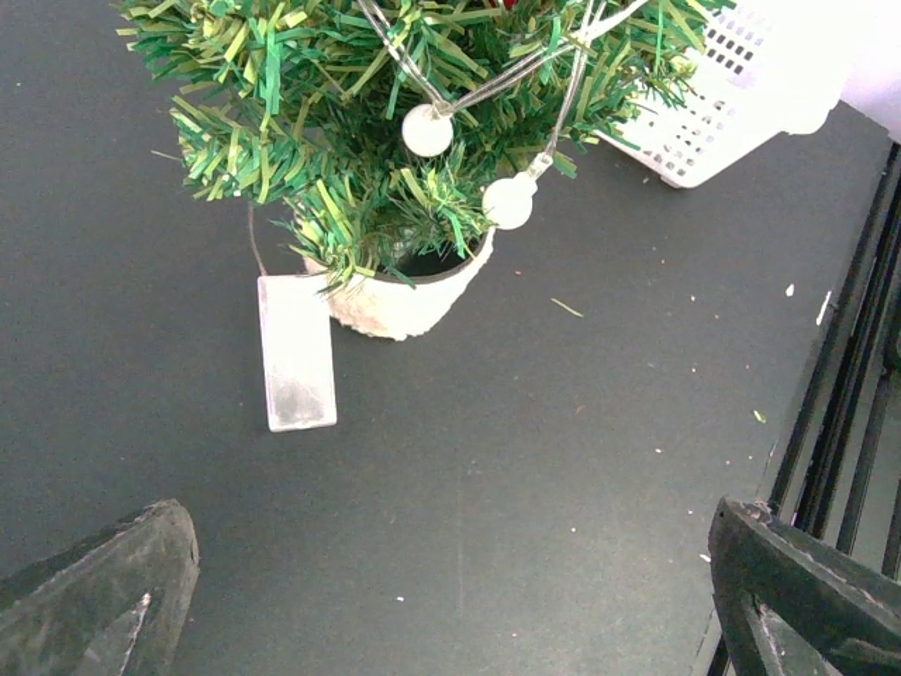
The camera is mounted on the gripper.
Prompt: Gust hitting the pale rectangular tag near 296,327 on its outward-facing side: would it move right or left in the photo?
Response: Right

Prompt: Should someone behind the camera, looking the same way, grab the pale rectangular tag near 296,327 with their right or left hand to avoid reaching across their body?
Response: Left

